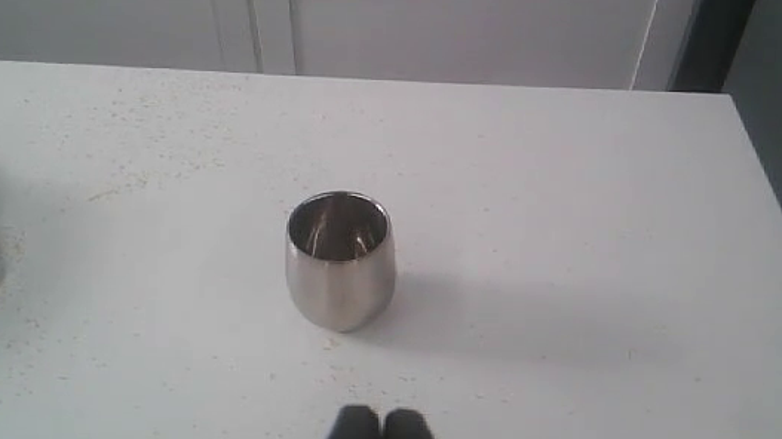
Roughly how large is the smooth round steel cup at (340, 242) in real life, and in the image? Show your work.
True size ≈ 9.4 cm
Edges: (340, 192), (340, 331)
Size in the image = 331 − 192 = 139 px
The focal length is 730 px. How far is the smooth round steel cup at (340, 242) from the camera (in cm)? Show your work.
Depth = focal length × true size ÷ size in the image = 730 × 9.4 ÷ 139 = 49.4 cm
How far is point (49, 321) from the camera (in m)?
0.52
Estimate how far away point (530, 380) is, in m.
0.47
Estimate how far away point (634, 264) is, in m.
0.54
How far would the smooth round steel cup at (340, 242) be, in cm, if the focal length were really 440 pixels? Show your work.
Depth = focal length × true size ÷ size in the image = 440 × 9.4 ÷ 139 = 29.8 cm
